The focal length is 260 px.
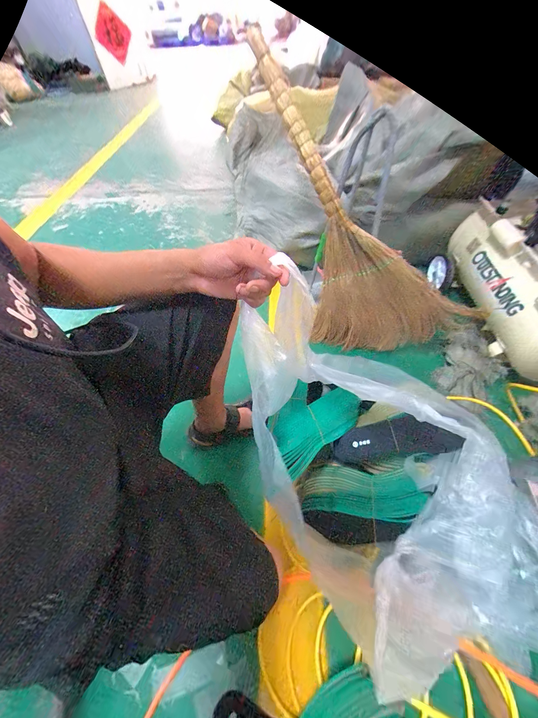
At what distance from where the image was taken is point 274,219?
1044 mm

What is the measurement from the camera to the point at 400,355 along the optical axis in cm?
86.5

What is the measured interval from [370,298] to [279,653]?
0.840 m

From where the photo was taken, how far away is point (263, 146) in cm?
119.3

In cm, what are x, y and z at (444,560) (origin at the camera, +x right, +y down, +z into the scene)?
(23.4, 26.9, 35.4)

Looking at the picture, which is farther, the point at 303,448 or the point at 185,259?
the point at 303,448

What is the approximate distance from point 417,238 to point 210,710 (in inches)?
57.21

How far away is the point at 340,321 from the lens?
2.847 feet

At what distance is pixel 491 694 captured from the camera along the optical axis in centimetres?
43.4

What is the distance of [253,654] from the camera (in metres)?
0.497

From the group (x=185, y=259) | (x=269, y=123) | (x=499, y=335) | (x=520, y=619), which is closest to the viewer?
(x=185, y=259)

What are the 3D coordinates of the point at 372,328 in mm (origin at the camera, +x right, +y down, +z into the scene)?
(330, -97, 843)

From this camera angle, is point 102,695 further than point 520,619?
Yes

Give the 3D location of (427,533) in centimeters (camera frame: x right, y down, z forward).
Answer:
(22.5, 24.7, 37.4)

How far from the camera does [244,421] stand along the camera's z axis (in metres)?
0.691

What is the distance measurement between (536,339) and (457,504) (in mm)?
577

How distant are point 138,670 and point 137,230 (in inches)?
67.21

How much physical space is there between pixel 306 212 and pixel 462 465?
3.026ft

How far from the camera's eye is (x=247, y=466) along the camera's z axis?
0.688 metres

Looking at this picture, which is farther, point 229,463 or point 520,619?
point 229,463

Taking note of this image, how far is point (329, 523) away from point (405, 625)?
0.234 m

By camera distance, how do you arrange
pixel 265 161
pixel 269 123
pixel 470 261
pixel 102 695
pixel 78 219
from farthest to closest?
pixel 78 219 → pixel 265 161 → pixel 269 123 → pixel 470 261 → pixel 102 695

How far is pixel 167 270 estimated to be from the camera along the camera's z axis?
1.066ft
